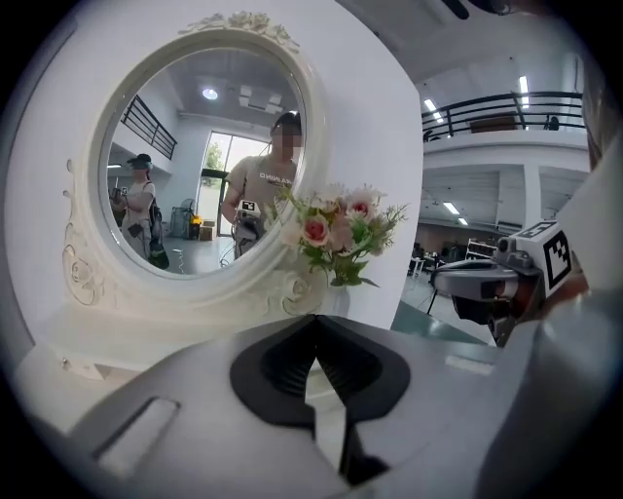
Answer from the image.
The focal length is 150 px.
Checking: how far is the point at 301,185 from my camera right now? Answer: 27.1 cm
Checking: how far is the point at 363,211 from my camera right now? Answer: 18.3 cm
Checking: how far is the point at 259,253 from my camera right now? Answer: 26.2 cm
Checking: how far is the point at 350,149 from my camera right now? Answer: 35.5 cm
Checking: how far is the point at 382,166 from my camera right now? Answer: 43.0 cm
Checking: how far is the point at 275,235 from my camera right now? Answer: 26.6 cm
